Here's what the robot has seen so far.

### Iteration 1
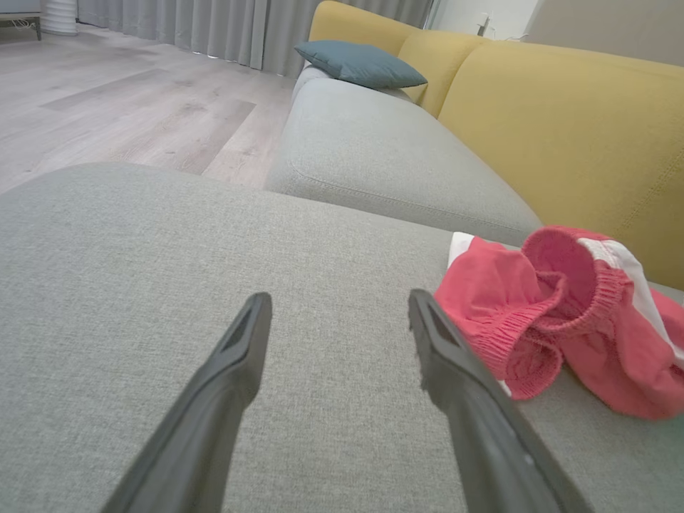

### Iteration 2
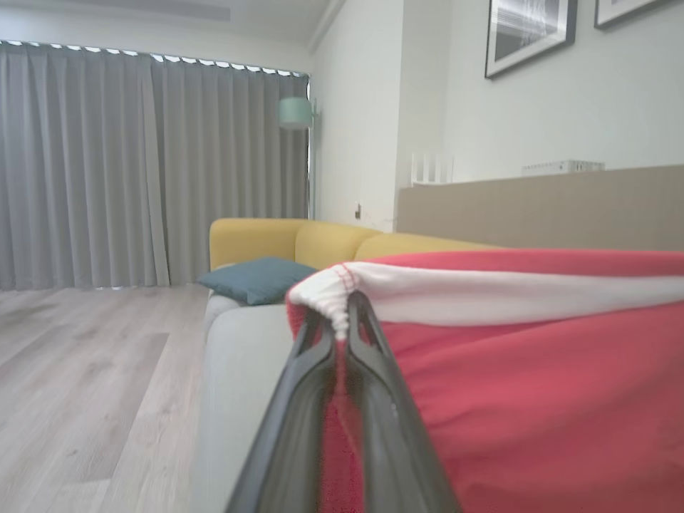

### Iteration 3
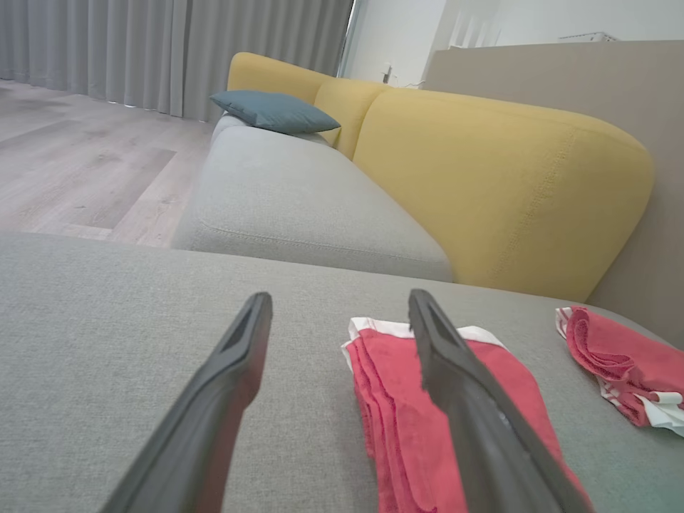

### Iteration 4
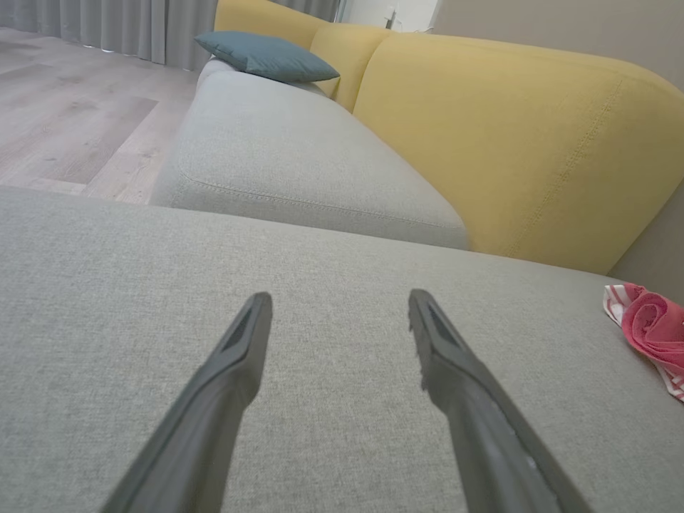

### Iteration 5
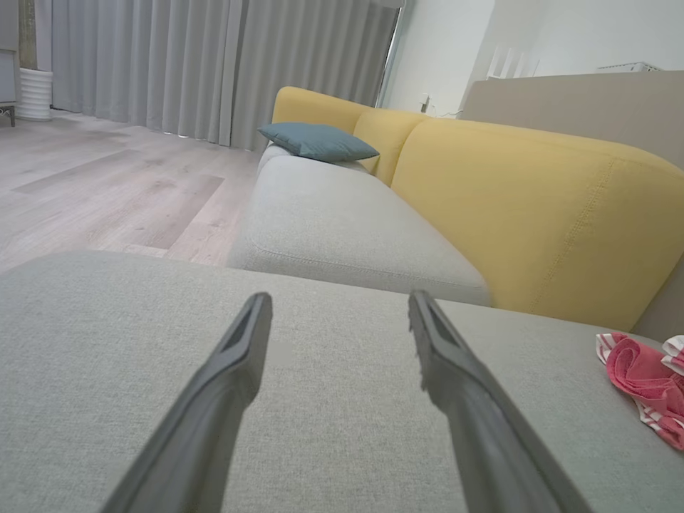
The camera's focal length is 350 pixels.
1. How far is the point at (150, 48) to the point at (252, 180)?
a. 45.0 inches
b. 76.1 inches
b
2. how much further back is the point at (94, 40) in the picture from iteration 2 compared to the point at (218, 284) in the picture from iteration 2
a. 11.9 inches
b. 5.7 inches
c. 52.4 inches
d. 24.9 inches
c
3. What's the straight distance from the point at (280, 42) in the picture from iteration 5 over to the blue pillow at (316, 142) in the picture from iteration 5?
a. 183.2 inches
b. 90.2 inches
b
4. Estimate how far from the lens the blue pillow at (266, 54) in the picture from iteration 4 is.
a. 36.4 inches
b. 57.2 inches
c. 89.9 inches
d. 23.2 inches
b
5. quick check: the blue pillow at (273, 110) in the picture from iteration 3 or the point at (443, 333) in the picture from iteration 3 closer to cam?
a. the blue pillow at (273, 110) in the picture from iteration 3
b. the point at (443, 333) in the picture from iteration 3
b
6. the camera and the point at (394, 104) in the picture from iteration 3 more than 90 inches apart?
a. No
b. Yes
a
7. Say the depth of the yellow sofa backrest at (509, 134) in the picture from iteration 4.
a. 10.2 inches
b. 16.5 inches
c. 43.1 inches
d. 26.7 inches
d
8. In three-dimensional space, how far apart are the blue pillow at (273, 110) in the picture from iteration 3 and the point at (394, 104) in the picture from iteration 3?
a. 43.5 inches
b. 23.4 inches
b
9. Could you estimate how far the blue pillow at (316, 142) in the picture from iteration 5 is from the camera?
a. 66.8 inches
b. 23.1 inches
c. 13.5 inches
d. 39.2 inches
a
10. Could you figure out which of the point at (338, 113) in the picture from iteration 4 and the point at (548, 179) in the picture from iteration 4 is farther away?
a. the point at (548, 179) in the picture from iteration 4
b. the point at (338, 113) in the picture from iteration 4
b
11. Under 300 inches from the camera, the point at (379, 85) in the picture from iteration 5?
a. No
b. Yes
b
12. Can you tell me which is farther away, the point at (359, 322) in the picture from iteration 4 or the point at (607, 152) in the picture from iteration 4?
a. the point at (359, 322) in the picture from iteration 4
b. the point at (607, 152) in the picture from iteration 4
b
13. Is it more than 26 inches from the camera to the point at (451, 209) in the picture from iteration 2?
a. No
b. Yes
b
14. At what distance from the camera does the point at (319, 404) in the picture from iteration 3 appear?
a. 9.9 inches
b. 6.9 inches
a
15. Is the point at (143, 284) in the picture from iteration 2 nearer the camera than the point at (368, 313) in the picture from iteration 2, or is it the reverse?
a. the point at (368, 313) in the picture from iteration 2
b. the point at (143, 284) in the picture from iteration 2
a
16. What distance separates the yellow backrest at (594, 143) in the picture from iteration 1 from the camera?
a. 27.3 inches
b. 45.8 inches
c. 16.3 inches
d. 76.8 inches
a
